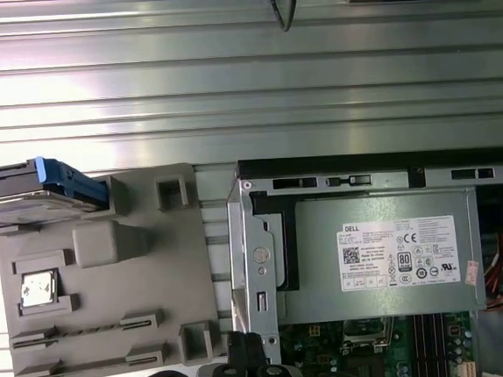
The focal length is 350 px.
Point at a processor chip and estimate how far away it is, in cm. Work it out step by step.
Pixel: (38, 291)
Edges: (21, 291), (55, 286)
Size in the image = √((55 − 21)² + (291 − 286)²) = 34 px
Actual size ≈ 3.4 cm
Distance = focal length × actual size / size in the image = 350 × 3.4 / 34 = 35.0 cm
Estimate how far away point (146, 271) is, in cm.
36.5
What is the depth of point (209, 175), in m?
0.38
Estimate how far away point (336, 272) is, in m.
0.22
